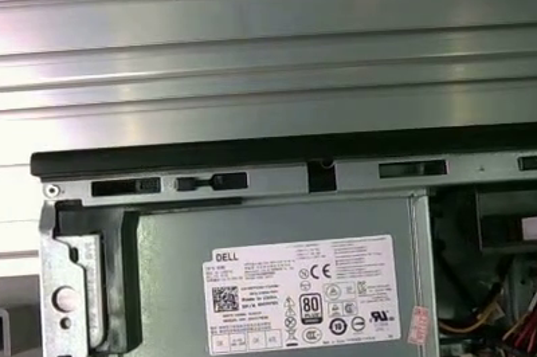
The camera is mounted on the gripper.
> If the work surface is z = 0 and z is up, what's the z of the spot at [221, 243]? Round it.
16 cm.
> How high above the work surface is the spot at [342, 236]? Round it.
16 cm.
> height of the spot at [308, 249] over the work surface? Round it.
16 cm.
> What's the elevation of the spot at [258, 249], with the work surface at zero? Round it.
16 cm.
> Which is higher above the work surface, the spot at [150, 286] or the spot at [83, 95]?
The spot at [150, 286].
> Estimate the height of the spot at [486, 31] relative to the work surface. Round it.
0 cm.
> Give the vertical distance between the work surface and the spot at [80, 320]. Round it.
17 cm.
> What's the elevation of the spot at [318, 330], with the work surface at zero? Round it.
16 cm.
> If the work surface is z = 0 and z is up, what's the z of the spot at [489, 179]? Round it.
17 cm.
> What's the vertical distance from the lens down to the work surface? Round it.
37 cm.
